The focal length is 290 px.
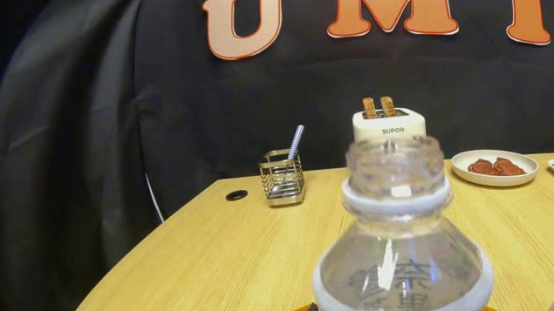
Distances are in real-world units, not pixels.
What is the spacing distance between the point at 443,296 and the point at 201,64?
2.850ft

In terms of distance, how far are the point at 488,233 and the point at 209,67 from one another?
81.4 centimetres

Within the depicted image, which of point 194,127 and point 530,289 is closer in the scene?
point 530,289

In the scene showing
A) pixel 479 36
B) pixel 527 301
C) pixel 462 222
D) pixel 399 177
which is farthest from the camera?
pixel 479 36

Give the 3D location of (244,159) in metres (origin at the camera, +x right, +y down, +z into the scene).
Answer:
(-0.095, 0.012, 0.830)

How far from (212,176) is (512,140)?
882 mm

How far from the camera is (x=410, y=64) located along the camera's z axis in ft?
2.030

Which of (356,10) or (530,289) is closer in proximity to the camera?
(530,289)

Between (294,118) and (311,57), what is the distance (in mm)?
186

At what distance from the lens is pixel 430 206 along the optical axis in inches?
2.79

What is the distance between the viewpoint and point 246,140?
81.2cm

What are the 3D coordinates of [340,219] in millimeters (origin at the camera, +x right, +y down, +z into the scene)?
(97, 116, 431)

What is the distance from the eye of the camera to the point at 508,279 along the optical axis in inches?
8.02

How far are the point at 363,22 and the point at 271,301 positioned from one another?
69.6 centimetres

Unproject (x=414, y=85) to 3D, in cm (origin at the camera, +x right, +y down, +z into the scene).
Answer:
(32.0, -20.7, 62.8)

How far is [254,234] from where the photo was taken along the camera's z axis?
1.495ft

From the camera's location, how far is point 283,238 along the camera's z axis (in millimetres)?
422

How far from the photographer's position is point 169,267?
41.4cm

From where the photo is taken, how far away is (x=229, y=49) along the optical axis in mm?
763

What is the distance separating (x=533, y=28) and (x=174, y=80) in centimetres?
105.1

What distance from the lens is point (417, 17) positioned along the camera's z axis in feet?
1.914

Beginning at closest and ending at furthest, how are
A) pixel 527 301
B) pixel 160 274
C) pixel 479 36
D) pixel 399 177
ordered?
1. pixel 399 177
2. pixel 527 301
3. pixel 160 274
4. pixel 479 36

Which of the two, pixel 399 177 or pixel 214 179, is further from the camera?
pixel 214 179
